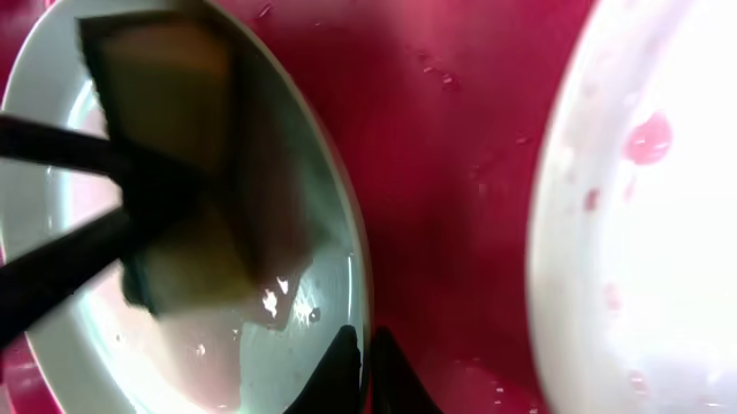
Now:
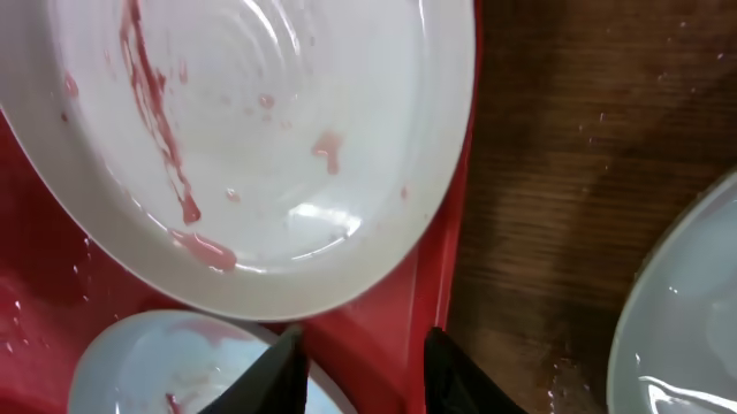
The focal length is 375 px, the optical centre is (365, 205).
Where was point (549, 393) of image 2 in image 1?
out of view
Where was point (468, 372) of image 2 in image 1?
on the gripper
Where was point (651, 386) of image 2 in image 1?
out of view
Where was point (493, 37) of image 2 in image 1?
out of view
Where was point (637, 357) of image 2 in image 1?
out of view
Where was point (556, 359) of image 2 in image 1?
out of view
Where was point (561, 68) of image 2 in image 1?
out of view
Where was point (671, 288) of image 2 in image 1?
out of view
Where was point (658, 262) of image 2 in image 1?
out of view
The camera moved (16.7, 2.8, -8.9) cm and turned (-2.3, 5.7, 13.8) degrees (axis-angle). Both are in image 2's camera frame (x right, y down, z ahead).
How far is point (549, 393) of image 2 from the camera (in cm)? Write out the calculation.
Match in image 1: out of view, so can't triangulate
Estimated depth ≈ 14.1 cm
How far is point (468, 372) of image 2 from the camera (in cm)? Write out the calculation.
Match in image 1: it moves with the camera, so can't triangulate
Estimated depth ≈ 6.8 cm
